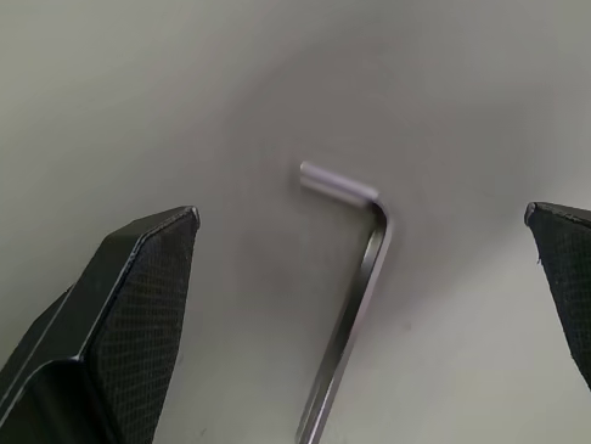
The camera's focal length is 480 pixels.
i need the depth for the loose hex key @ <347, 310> 12.2 cm
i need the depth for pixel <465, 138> 12.3 cm
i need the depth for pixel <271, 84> 11.8 cm
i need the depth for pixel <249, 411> 11.9 cm
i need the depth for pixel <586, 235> 8.0 cm
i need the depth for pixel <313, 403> 12.3 cm
